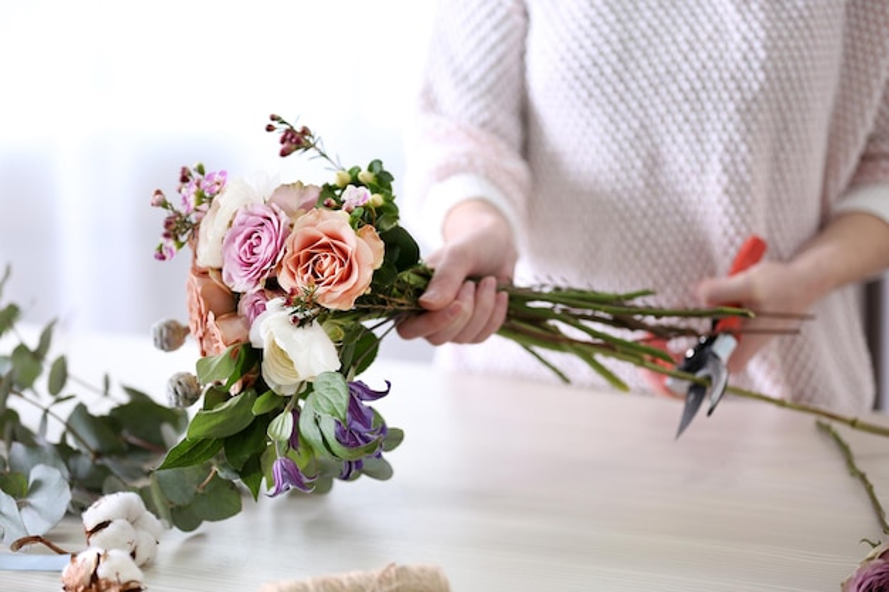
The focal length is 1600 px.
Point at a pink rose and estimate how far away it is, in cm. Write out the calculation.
Pixel: (330, 259)
Edge pixels: (281, 261), (382, 256)
Span in pixels = √((382 − 281)² + (261 − 256)²) = 101 px
Real span ≈ 6.6 cm
Distance from the camera = focal length × real span ÷ span in pixels = 1600 × 6.6 ÷ 101 = 104.6 cm
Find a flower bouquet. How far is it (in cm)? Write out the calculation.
Pixel: (331, 320)
Edge pixels: (156, 328), (744, 311)
Span in pixels = √((744 − 156)² + (328 − 311)²) = 588 px
Real span ≈ 39.2 cm
Distance from the camera = focal length × real span ÷ span in pixels = 1600 × 39.2 ÷ 588 = 106.7 cm
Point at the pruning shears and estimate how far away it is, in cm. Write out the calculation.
Pixel: (713, 349)
Edge pixels: (678, 436), (757, 236)
Span in pixels = √((757 − 678)² + (436 − 236)²) = 215 px
Real span ≈ 18.6 cm
Distance from the camera = focal length × real span ÷ span in pixels = 1600 × 18.6 ÷ 215 = 138.4 cm
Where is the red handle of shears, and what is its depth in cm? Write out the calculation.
Pixel: (739, 266)
Edge pixels: (724, 331), (754, 234)
Span in pixels = √((754 − 724)² + (331 − 234)²) = 102 px
Real span ≈ 9.5 cm
Distance from the camera = focal length × real span ÷ span in pixels = 1600 × 9.5 ÷ 102 = 149.0 cm
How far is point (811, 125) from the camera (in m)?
1.553
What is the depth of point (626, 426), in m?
1.395
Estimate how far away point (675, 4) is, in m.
1.537
